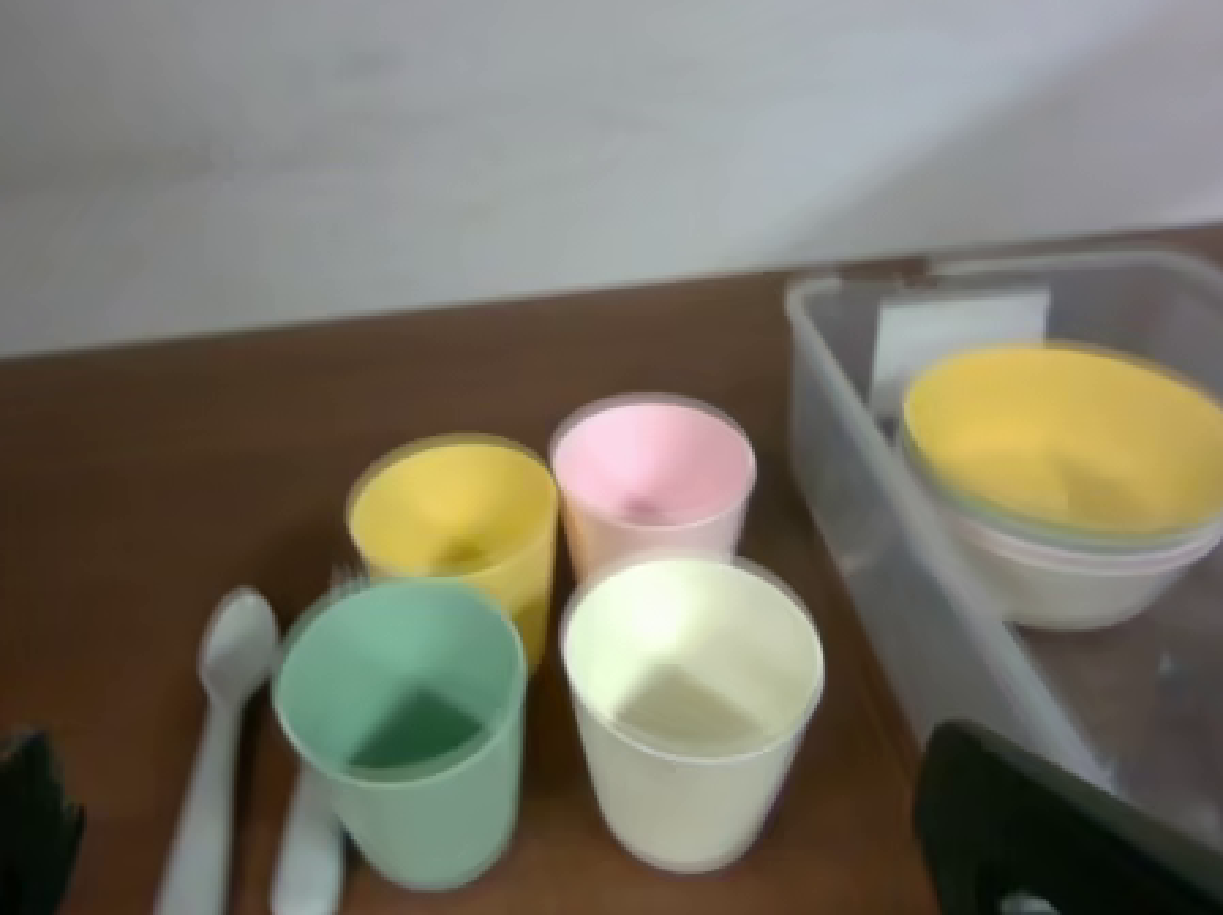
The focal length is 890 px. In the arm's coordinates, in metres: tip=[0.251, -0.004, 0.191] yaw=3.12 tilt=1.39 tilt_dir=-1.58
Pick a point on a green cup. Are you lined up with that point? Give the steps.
Green cup: pixel (401, 673)
Where the gripper would land if lowered vertically: below the image
Error right in the image ≈ -0.049 m
Error up in the image ≈ 0.153 m
Image right, in the arm's axes = (cos(yaw), sin(yaw)) = (cos(3.12), sin(3.12)) = (-1.000, 0.022)
Image up, in the arm's axes = (-sin(yaw), cos(yaw)) = (-0.022, -1.000)
Move = error right * image right + error up * image up = -0.049 * (-1.000, 0.022) + 0.153 * (-0.022, -1.000) = (0.046, -0.154) m
Target = tip + move = (0.251, -0.004) + (0.046, -0.154) = (0.297, -0.158) m
Length of the move = sqrt(0.046^2 + (-0.154)^2) = 0.161 m
Lined up (within 0.02 m)? 0.161 >= 0.02, so no
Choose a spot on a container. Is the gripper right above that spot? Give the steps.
Container: pixel (1199, 703)
Where the gripper would land if lowered vertically: below the image
Error right in the image ≈ 0.242 m
Error up in the image ≈ 0.150 m
Image right, in the arm's axes = (cos(yaw), sin(yaw)) = (cos(3.12), sin(3.12)) = (-1.000, 0.022)
Image up, in the arm's axes = (-sin(yaw), cos(yaw)) = (-0.022, -1.000)
Move = error right * image right + error up * image up = 0.242 * (-1.000, 0.022) + 0.150 * (-0.022, -1.000) = (-0.245, -0.145) m
Target = tip + move = (0.251, -0.004) + (-0.245, -0.145) = (0.006, -0.149) m
Length of the move = sqrt((-0.245)^2 + (-0.145)^2) = 0.285 m
Lined up (within 0.02 m)? 0.285 >= 0.02, so no
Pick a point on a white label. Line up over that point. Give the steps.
White label: pixel (932, 325)
Where the gripper would land if lowered vertically: below the image
Error right in the image ≈ 0.191 m
Error up in the image ≈ 0.312 m
Image right, in the arm's axes = (cos(yaw), sin(yaw)) = (cos(3.12), sin(3.12)) = (-1.000, 0.022)
Image up, in the arm's axes = (-sin(yaw), cos(yaw)) = (-0.022, -1.000)
Move = error right * image right + error up * image up = 0.191 * (-1.000, 0.022) + 0.312 * (-0.022, -1.000) = (-0.198, -0.308) m
Target = tip + move = (0.251, -0.004) + (-0.198, -0.308) = (0.053, -0.312) m
Length of the move = sqrt((-0.198)^2 + (-0.308)^2) = 0.366 m
Lined up before moving (within 0.02 m)? 0.366 >= 0.02, so no
